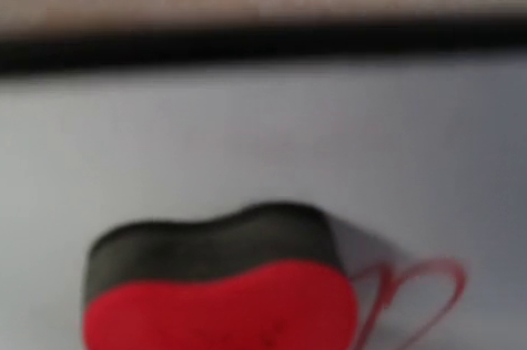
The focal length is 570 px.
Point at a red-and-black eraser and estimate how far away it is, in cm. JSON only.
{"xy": [250, 286], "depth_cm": 6.8}
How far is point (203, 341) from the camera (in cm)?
7.0
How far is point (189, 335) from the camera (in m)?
0.07
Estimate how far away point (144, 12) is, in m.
0.38
